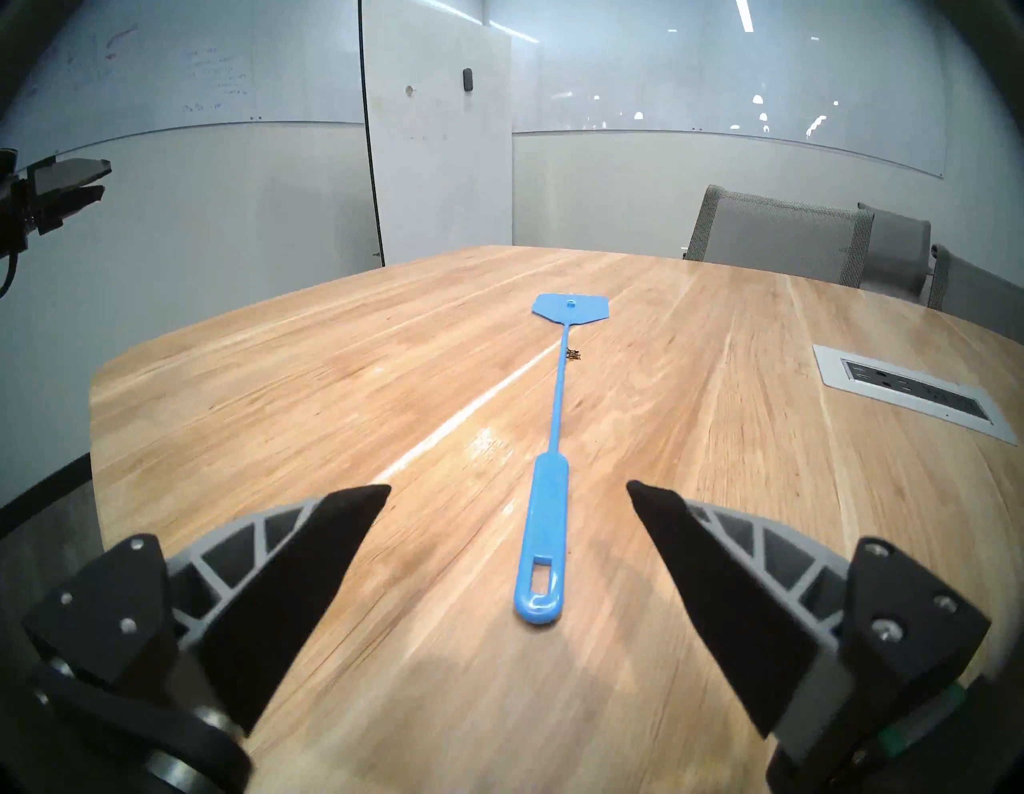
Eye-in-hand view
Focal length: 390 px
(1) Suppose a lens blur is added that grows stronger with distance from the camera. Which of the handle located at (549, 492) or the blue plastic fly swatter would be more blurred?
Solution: the blue plastic fly swatter
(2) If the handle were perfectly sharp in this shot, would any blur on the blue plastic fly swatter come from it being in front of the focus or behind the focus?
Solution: behind the focus
